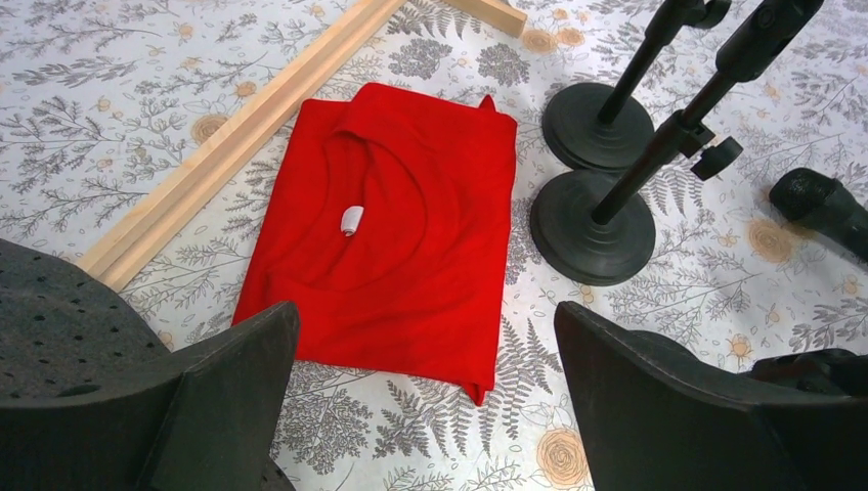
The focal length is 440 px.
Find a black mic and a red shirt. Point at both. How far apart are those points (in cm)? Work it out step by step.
Black mic: pixel (809, 196), depth ≈ 38.7 cm
Red shirt: pixel (405, 153), depth ≈ 37.7 cm
Offset in the image plane ≈ 36.0 cm
Depth offset = 38.7 - 37.7 = 1.0 cm
Straight-line distance = sqrt(offset in the image plane^2 + depth offset^2) = sqrt(36.0^2 + 1.0^2) = 36.0 cm
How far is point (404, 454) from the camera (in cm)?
30.9
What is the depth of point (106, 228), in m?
0.357
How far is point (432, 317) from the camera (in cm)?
32.8
